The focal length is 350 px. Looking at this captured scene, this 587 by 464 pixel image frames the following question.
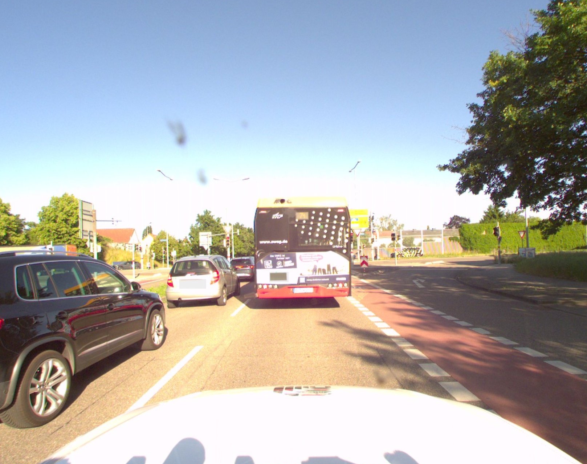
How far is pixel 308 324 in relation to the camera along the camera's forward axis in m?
7.31

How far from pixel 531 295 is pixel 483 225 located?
6142 cm

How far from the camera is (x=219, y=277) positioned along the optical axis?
420 inches

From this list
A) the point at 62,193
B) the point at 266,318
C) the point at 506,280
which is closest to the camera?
the point at 266,318

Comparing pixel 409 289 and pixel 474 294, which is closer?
pixel 474 294

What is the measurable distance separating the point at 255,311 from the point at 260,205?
9.08 feet

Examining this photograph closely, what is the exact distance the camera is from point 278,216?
30.1ft

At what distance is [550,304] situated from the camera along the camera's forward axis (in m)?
9.53

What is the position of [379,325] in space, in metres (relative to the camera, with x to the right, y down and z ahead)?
(1.79, 1.93, 7.22)

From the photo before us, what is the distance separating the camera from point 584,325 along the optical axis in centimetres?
701

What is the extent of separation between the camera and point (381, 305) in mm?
9919

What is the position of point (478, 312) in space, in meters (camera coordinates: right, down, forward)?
(4.60, 1.97, 8.56)

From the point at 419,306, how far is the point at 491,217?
252 feet

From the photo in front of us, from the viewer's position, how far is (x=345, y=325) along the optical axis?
23.7 ft

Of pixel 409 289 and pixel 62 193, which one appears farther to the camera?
pixel 62 193

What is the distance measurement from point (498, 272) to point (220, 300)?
15747 millimetres

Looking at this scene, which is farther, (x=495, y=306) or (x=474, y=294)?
(x=474, y=294)

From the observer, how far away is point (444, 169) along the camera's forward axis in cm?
1457

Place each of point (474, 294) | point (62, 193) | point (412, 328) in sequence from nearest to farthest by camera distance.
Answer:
point (412, 328) → point (474, 294) → point (62, 193)

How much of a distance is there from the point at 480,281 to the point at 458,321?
932 cm

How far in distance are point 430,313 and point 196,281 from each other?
21.6 feet

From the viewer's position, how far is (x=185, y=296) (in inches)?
409

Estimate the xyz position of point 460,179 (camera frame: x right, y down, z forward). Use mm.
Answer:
(6884, -2128, 14545)
